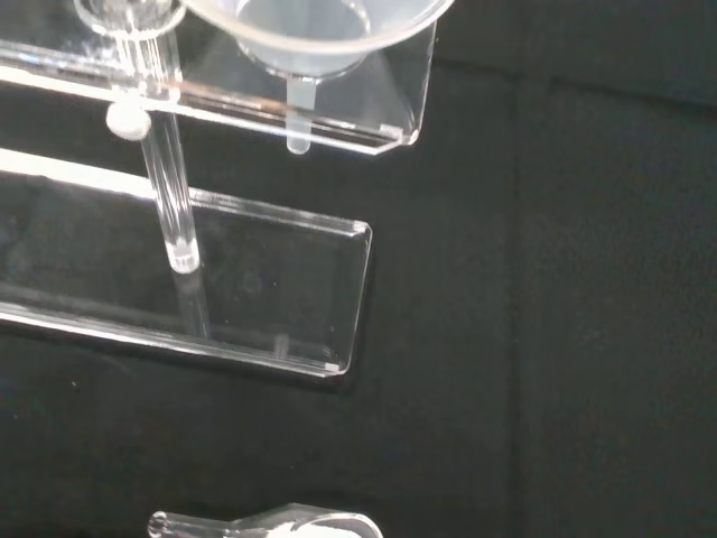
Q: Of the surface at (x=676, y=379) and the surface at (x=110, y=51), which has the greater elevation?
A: The surface at (x=110, y=51).
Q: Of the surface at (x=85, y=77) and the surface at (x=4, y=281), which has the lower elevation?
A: The surface at (x=4, y=281).
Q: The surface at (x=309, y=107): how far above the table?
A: ~7.2 inches.
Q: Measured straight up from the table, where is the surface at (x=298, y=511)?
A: ~0.8 inches.
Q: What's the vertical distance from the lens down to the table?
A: ~13.5 inches.
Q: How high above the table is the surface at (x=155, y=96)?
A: ~6.9 inches.
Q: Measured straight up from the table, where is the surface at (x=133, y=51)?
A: ~7.1 inches.
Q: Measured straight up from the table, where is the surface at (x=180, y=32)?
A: ~7.1 inches.
